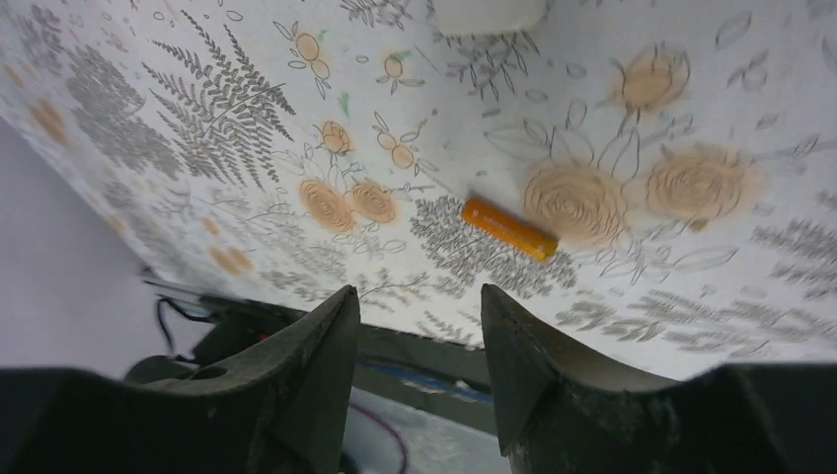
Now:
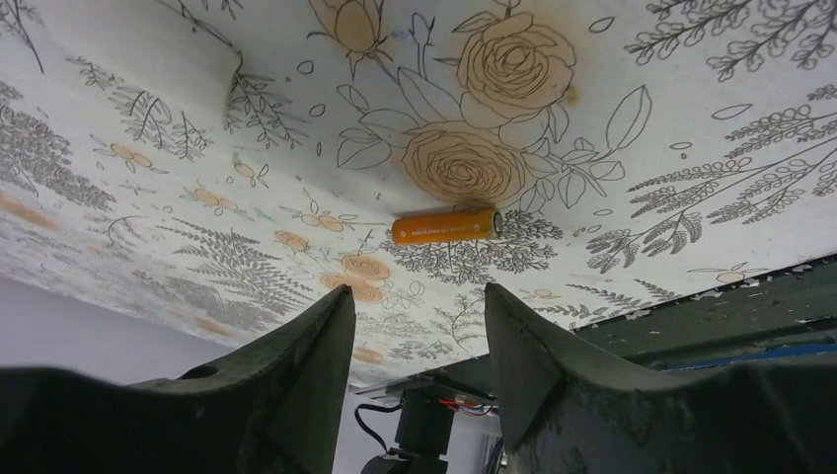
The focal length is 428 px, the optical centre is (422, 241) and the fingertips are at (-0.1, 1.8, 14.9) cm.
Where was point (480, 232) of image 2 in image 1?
[541, 253]
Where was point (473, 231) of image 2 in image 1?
[535, 249]
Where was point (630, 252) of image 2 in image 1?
[595, 323]
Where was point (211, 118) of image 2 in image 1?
[433, 20]
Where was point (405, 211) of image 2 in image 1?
[483, 196]
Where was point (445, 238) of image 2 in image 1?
[503, 238]
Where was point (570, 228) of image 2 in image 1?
[581, 287]
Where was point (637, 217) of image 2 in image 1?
[630, 308]
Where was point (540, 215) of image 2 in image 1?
[576, 267]
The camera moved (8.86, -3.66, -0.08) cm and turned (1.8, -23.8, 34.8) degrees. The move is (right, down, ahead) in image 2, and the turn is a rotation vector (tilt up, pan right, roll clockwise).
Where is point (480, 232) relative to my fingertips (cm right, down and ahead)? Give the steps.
Match in image 1: (541, 253)
Lens distortion: small
Corrected for the turn = (541, 253) rotated by (-1.8, 23.8, -34.8) degrees = (744, 122)
Shift in x = 744 - 480 = 264 px
Pixels from centre = 744 - 422 = 322 px
Depth = (focal length × move right - pixels from centre × move ahead) / shift = (428 × 8.86 - 322 × (-0.08)) / 264 = (3792.08 - (-25.76)) / 264 = 3817.84 / 264 = 14.5 cm
Right of the camera = (x - centre x) × depth / focal length = (480 - 422) × 14.5 / 428 = 2.0 cm
Down from the camera = (y - centre y) × depth / focal length = (232 - 241) × 14.5 / 428 = -0.3 cm
Offset = (right, down, depth) - fingertips = (2.0, -0.3, 14.5) - (-0.1, 1.8, 14.9) = (2.1, -2.1, -0.4) cm
Between the fingers? maybe
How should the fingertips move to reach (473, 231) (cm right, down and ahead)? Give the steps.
Match in image 1: (535, 249)
Lens distortion: small
Corrected for the turn = (535, 249) rotated by (-1.8, 23.8, -34.8) degrees = (733, 123)
Shift in x = 733 - 473 = 260 px
Pixels from centre = 733 - 422 = 311 px
Depth = (focal length × move right - pixels from centre × move ahead) / shift = (428 × 8.86 - 311 × (-0.08)) / 260 = (3792.08 - (-24.88)) / 260 = 3816.96 / 260 = 14.7 cm
Right of the camera = (x - centre x) × depth / focal length = (473 - 422) × 14.7 / 428 = 1.8 cm
Down from the camera = (y - centre y) × depth / focal length = (231 - 241) × 14.7 / 428 = -0.3 cm
Offset = (right, down, depth) - fingertips = (1.8, -0.3, 14.7) - (-0.1, 1.8, 14.9) = (1.9, -2.1, -0.2) cm
Between the fingers? no
